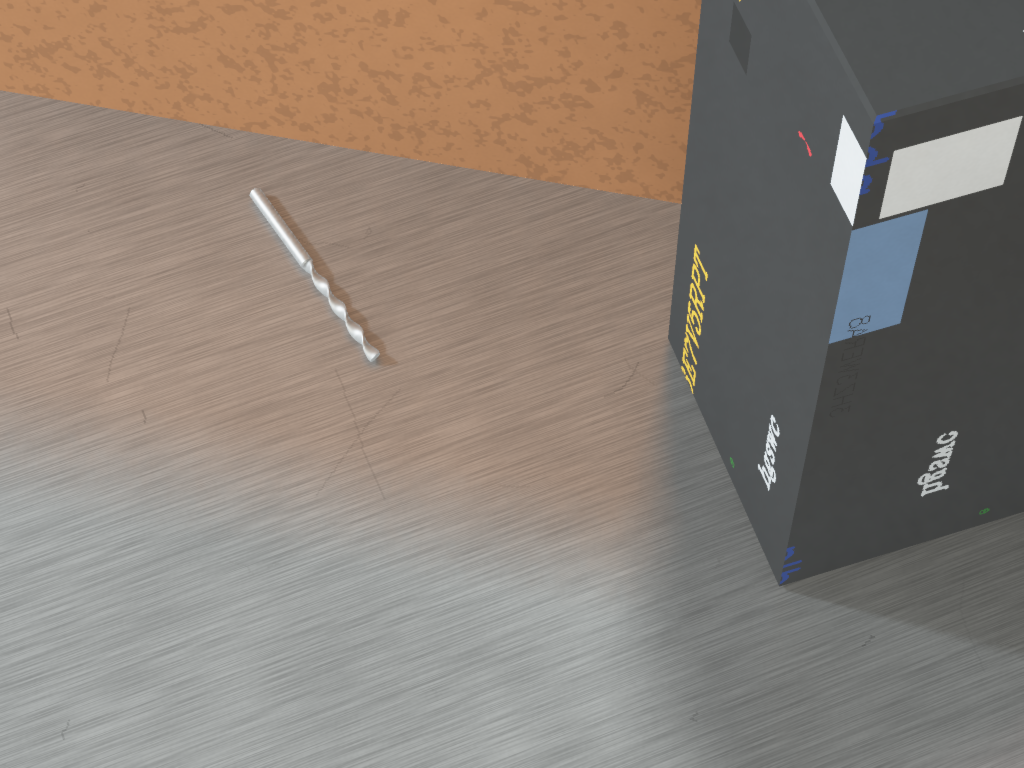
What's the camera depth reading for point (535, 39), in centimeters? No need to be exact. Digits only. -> 51
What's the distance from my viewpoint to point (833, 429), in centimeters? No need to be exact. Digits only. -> 44
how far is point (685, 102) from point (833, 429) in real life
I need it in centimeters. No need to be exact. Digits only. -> 10
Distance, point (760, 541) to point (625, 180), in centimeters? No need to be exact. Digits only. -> 10
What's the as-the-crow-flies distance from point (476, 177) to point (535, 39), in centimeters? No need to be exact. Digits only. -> 5
